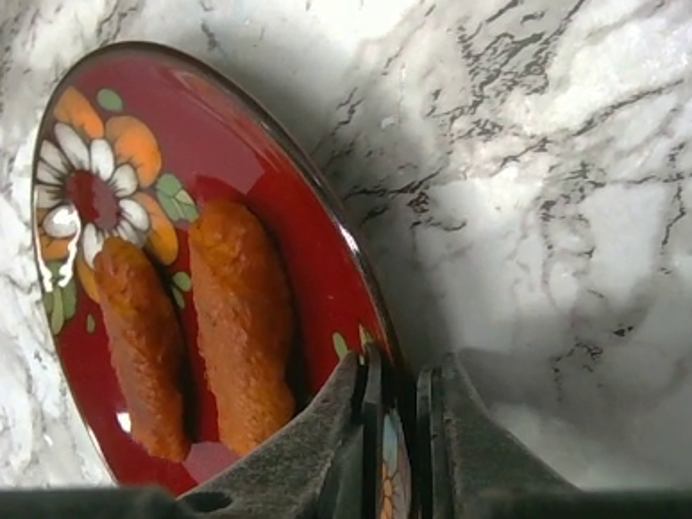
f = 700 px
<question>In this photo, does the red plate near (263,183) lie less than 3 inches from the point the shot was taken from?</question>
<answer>No</answer>
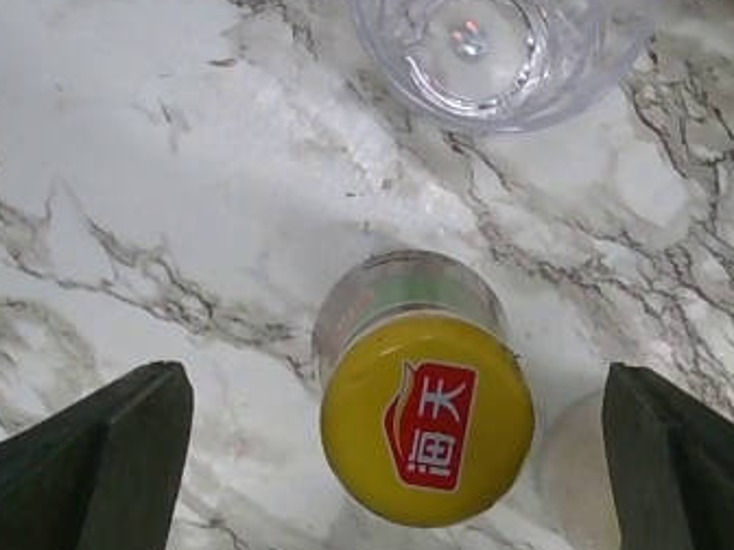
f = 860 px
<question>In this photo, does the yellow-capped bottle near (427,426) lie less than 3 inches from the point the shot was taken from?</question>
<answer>No</answer>
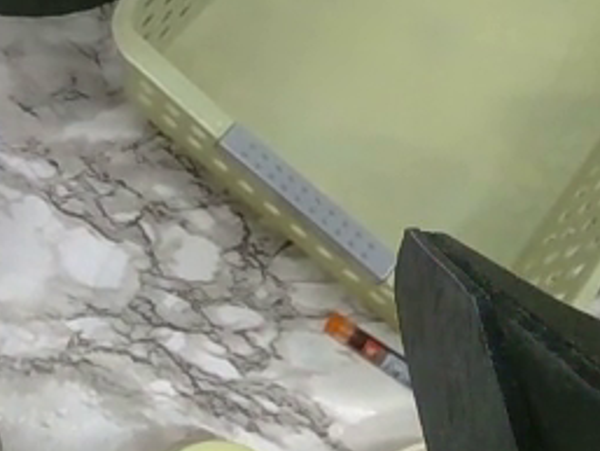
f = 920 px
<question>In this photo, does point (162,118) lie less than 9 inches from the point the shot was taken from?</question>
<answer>No</answer>
